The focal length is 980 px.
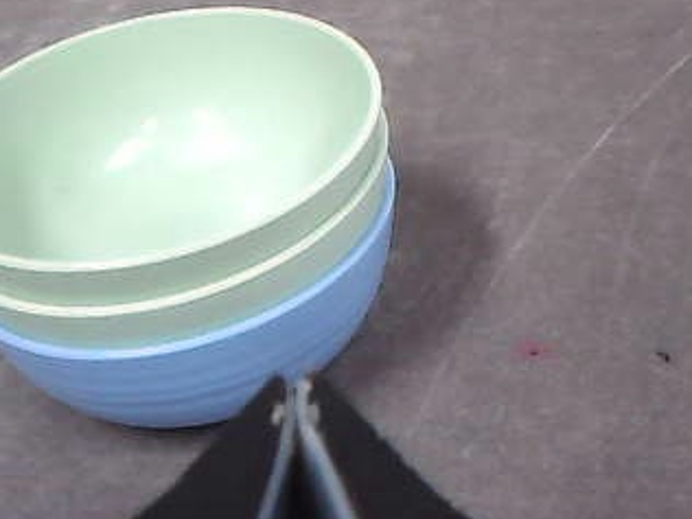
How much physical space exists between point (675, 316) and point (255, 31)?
0.16 meters

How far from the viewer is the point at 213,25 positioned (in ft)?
1.06

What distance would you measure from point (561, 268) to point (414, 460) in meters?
0.09

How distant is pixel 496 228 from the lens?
14.15 inches

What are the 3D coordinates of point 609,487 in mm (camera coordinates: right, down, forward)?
(68, 59, 264)

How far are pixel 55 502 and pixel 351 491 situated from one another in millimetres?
212

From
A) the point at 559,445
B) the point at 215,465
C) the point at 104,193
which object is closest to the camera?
the point at 215,465

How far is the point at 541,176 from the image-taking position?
38.0 centimetres

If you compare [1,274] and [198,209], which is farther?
[198,209]

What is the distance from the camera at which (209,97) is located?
13.84 inches

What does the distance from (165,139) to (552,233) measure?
145 millimetres

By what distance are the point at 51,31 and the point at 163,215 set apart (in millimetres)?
276

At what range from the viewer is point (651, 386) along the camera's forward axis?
0.947ft

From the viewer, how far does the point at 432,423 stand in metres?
0.29

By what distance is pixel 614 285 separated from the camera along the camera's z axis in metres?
0.33

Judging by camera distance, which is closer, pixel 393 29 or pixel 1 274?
pixel 1 274

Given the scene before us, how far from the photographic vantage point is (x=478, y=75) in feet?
1.49

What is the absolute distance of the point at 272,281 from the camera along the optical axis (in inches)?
9.95

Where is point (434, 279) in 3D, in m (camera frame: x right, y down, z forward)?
(0.030, 0.007, 0.342)

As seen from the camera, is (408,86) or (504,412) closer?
(504,412)

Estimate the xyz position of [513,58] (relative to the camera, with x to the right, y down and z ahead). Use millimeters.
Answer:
(78, -94, 461)

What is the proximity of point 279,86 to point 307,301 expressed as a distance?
3.93 inches

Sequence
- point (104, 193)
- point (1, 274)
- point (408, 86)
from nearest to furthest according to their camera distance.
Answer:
1. point (1, 274)
2. point (104, 193)
3. point (408, 86)
